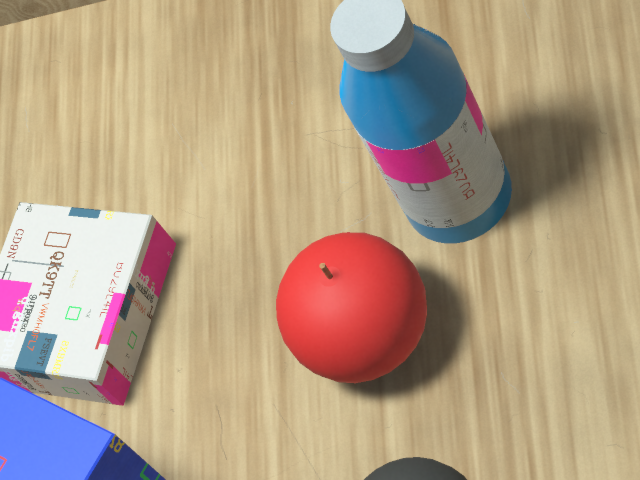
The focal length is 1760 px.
Could you estimate how far the box at (78, 298) is from the camera?
It's 793 mm away.
Find the distance between the bottle at (419, 121) and the camera.
Depth: 697 mm.
Estimate the distance between the camera and the surface at (84, 386).
The surface at (84, 386) sits about 783 mm away.
At what distance from the camera does the surface at (314, 304) appear?
Maybe 721 mm.
From the surface at (84, 386), how far is the bottle at (419, 121)?
Somewhere around 202 mm.
Guess how far the surface at (436, 341) is from the lens.
Its depth is about 760 mm.
Checking: how far is the surface at (144, 337) from my camera right now?
807 mm or so.
